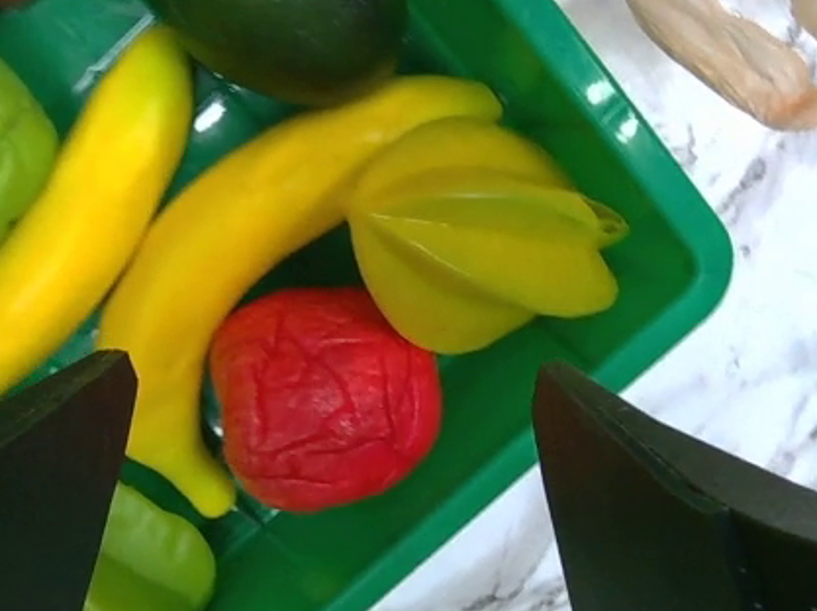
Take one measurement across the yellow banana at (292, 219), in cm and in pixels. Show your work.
True span ≈ 13.0 cm
Endpoints: (130, 455), (385, 85)
Apparent span = sqrt((385 - 130)^2 + (455 - 85)^2) = 449 px
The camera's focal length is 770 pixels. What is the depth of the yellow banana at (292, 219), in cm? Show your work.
Depth = focal length * true span / apparent span = 770 * 13.0 / 449 = 22.3 cm
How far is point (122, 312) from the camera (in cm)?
21.4
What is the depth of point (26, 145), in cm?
19.0
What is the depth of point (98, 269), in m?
0.21
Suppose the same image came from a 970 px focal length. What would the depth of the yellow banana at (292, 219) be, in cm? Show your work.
Depth = focal length * true span / apparent span = 970 * 13.0 / 449 = 28.1 cm
